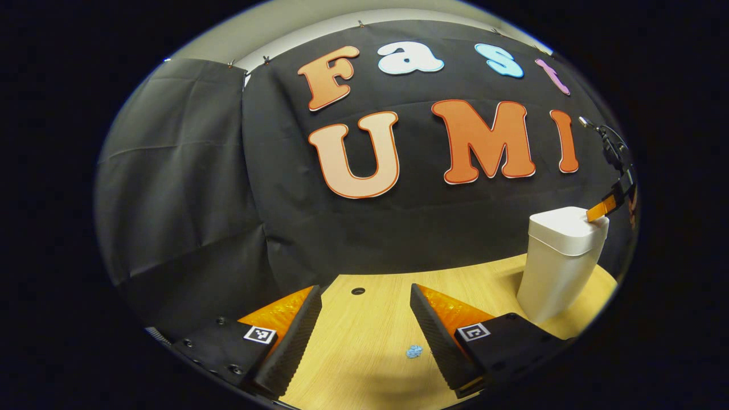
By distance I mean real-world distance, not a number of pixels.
Input: Kindly provide the distance between point (285,132) and point (414,264). Round it.
Output: Point (285,132) and point (414,264) sit about 80 cm from each other.
Input: From the camera's point of view, is point (414,264) or point (352,146) farther away?
Output: Between point (352,146) and point (414,264), the greater distance from the camera belongs to point (414,264).
Input: How far are point (316,173) and point (352,146) from each other? Round it.
Output: Going straight from point (316,173) to point (352,146) covers 19 cm.
